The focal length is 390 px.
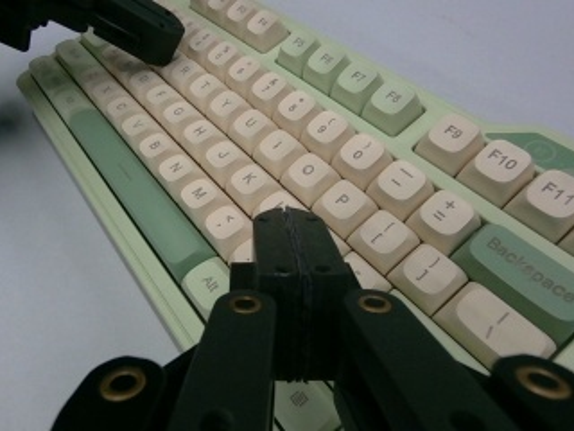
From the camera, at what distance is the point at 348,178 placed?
0.150 m

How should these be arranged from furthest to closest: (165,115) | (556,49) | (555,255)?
(556,49), (165,115), (555,255)

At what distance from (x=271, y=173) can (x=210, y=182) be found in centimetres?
2.5

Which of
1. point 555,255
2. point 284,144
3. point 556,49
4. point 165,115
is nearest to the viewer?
point 555,255

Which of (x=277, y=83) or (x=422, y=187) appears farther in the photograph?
(x=277, y=83)

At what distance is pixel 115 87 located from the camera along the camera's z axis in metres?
0.198

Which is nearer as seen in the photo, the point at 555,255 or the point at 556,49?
the point at 555,255

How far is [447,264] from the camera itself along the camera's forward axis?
124 mm

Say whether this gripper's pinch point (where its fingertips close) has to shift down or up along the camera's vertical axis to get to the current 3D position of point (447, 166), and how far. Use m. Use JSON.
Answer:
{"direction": "up", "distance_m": 0.024}

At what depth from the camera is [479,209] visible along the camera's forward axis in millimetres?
138

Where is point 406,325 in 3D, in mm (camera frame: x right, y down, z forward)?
(18, 17, 62)

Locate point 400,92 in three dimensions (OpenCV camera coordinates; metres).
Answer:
(0.044, -0.048, 0.158)

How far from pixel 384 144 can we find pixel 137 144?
0.357 ft

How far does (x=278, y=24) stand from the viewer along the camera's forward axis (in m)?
0.197

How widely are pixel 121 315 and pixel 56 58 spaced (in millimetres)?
171

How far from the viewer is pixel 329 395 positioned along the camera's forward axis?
0.364 feet

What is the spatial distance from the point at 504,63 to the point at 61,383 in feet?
0.849

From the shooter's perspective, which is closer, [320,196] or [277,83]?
[320,196]

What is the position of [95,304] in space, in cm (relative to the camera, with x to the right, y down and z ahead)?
(-8.4, 3.9, 16.3)

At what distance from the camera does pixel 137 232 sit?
15.2 centimetres

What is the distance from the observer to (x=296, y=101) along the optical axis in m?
0.168

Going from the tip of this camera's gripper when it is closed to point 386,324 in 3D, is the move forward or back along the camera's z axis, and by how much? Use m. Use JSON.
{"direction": "back", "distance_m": 0.050}

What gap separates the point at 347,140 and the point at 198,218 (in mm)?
66

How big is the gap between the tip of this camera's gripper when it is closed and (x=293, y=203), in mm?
36

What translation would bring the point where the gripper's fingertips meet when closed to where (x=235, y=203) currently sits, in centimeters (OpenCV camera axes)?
(-1.9, -1.1, 4.2)

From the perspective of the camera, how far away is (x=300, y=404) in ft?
0.360

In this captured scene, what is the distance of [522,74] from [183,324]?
204 millimetres
